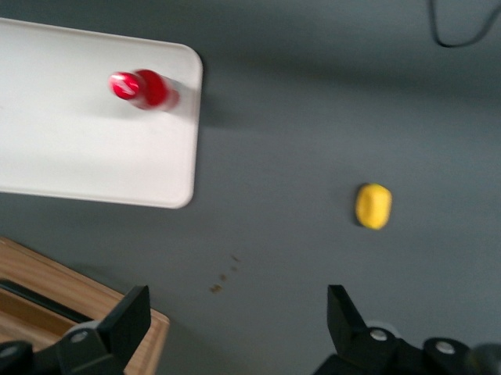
### fingertips to the bottle @ <149, 90> under 20 centimeters?
A: No
B: Yes
A

